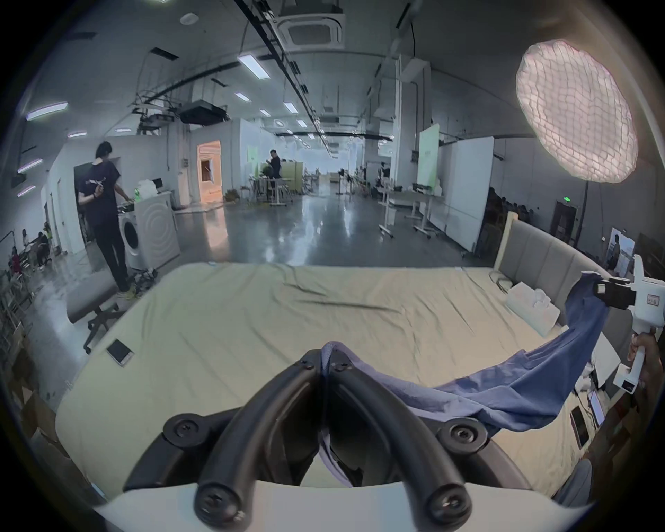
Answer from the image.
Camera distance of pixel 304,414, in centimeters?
Approximately 7.0 cm
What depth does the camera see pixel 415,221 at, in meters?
Approximately 4.170 m
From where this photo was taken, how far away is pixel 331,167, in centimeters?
Approximately 625.1 cm
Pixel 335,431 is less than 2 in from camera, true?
No
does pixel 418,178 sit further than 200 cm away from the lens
Yes
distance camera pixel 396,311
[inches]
Approximately 26.3 in
